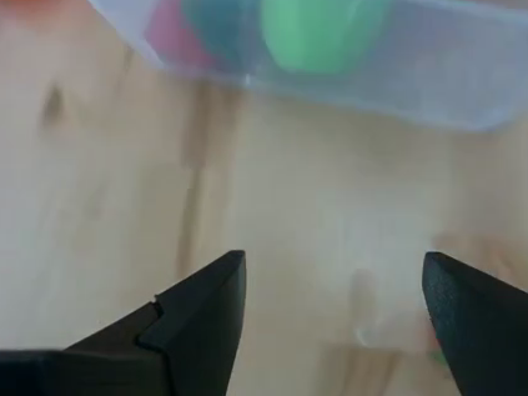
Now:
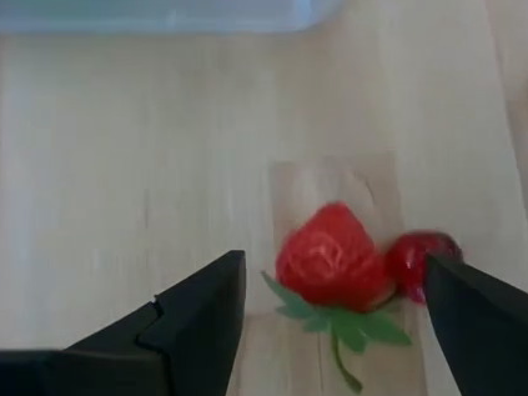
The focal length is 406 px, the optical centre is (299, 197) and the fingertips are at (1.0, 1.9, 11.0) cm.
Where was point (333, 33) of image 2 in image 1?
[500, 138]
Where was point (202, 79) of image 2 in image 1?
[391, 154]
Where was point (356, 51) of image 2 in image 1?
[517, 158]
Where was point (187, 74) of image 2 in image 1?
[380, 148]
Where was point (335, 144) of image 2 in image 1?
[488, 229]
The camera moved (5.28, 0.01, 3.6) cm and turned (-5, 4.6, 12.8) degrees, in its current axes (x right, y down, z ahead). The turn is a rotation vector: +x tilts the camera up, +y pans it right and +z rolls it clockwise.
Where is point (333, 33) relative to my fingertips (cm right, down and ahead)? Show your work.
Match in image 1: (500, 138)
Lens distortion: small
Without the rotation = (500, 138) rotated by (5, -4.6, -12.8) degrees = (443, 65)
Shift in x = 443 - 333 = 110 px
Pixels from centre = 443 - 299 = 144 px
Depth = (focal length * move right - pixels from centre * move ahead) / shift = (406 * 5.28 - 144 * 3.6) / 110 = (2143.68 - 518.4) / 110 = 1625.28 / 110 = 14.8 cm
Right of the camera = (x - centre x) * depth / focal length = (333 - 299) * 14.8 / 406 = 1.2 cm
Down from the camera = (y - centre y) * depth / focal length = (33 - 197) * 14.8 / 406 = -6.0 cm
From the fingertips = (right, down, depth) - fingertips = (1.2, -6.0, 14.8) - (1.0, 1.9, 11.0) = (0.2, -7.9, 3.8) cm
Would closing now pinch that exact spot? no
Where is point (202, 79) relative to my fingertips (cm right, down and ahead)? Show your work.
Match in image 1: (391, 154)
Lens distortion: small
Without the rotation = (391, 154) rotated by (5, -4.6, -12.8) degrees = (343, 103)
Shift in x = 343 - 202 = 141 px
Pixels from centre = 343 - 299 = 44 px
Depth = (focal length * move right - pixels from centre * move ahead) / shift = (406 * 5.28 - 44 * 3.6) / 141 = (2143.68 - 158.4) / 141 = 1985.28 / 141 = 14.1 cm
Right of the camera = (x - centre x) * depth / focal length = (202 - 299) * 14.1 / 406 = -3.4 cm
Down from the camera = (y - centre y) * depth / focal length = (79 - 197) * 14.1 / 406 = -4.1 cm
From the fingertips = (right, down, depth) - fingertips = (-3.4, -4.1, 14.1) - (1.0, 1.9, 11.0) = (-4.4, -6.0, 3.1) cm
Would closing now pinch that exact spot? no
